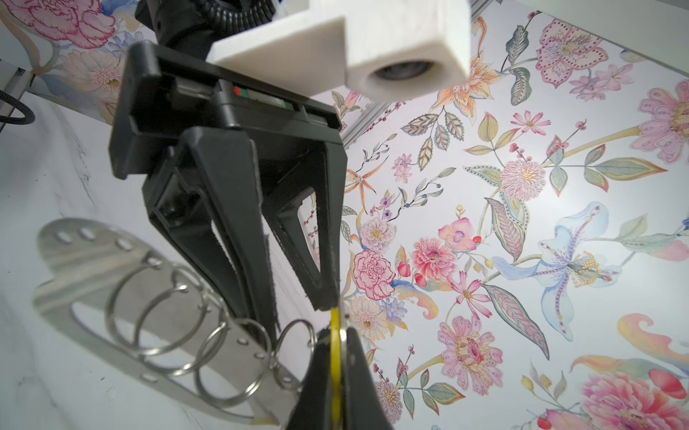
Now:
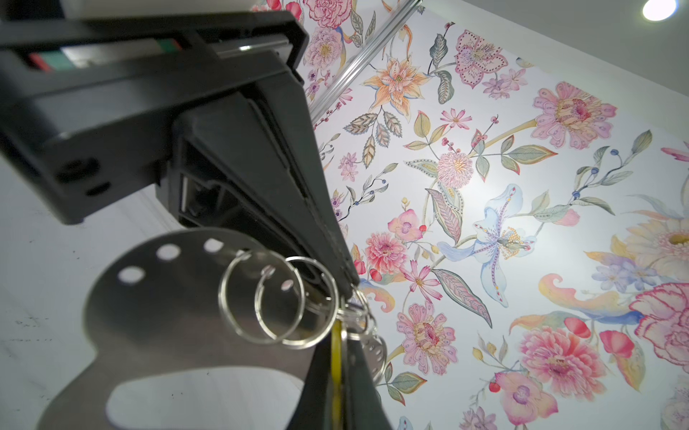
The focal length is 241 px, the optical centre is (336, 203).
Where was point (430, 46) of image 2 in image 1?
[507, 40]
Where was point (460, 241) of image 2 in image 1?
[520, 259]
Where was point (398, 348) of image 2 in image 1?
[437, 357]
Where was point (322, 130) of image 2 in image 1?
[379, 129]
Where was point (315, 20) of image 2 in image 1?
hidden
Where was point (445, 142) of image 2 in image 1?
[513, 148]
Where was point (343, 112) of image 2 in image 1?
[402, 112]
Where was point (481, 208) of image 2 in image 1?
[551, 225]
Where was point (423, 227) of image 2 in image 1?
[478, 238]
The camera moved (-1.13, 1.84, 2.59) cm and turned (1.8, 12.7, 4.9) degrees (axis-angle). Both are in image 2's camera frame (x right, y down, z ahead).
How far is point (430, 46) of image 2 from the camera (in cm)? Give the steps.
Match in image 1: (507, 40)
Lens distortion: small, but non-square pixels can throw off triangulation
Estimated depth ≈ 77.0 cm
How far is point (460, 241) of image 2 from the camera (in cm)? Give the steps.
Match in image 1: (520, 259)
Lens distortion: small
Corrected for the turn = (520, 259) rotated by (-1.8, -12.7, -4.9) degrees = (451, 247)
Parallax in x = 451 - 460 = -9 px, too small to triangulate
Estimated depth ≈ 61.8 cm
